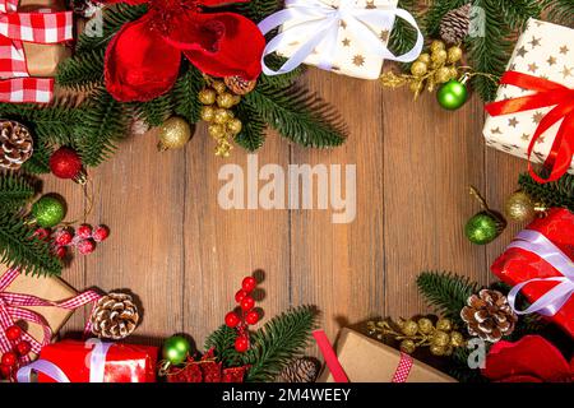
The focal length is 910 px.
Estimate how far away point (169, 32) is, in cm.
73.6
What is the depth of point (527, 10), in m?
0.77
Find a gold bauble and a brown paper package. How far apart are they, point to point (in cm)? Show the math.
Gold bauble: at (174, 134), depth ≈ 79.6 cm
Brown paper package: at (376, 362), depth ≈ 78.2 cm
Offset across the image ≈ 26.5 cm
Depth offset = 79.6 - 78.2 = 1.4 cm
Straight-line distance = √(offset across the image² + depth offset²) = √(26.5² + 1.4²) = 26.5 cm
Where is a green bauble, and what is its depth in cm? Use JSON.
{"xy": [484, 228], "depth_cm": 79.7}
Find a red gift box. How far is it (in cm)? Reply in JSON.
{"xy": [86, 362], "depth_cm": 77.9}
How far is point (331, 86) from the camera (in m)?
0.83
